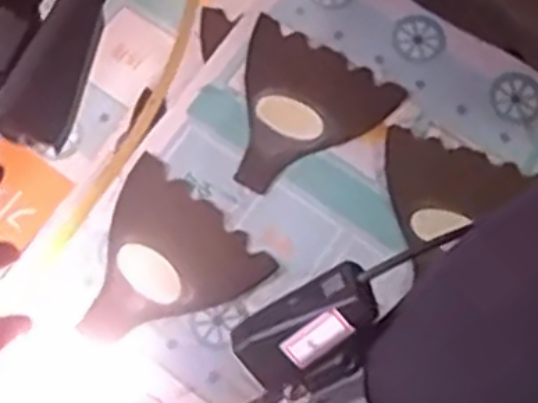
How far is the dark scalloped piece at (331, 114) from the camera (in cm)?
64.1
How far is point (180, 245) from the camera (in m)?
0.60
